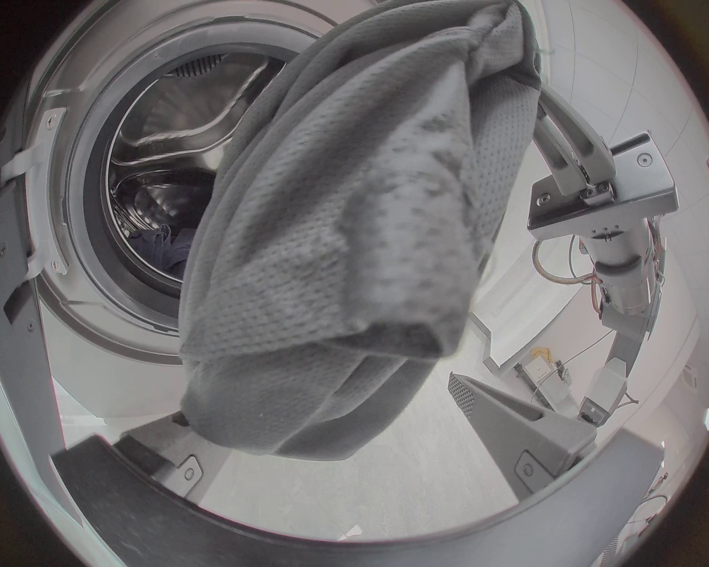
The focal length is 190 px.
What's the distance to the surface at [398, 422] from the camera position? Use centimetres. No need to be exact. 59 cm
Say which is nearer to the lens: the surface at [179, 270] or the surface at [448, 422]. the surface at [179, 270]
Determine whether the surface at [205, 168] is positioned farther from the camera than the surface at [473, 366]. no
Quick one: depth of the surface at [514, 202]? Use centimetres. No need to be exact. 168 cm
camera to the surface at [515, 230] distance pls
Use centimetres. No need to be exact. 172 cm
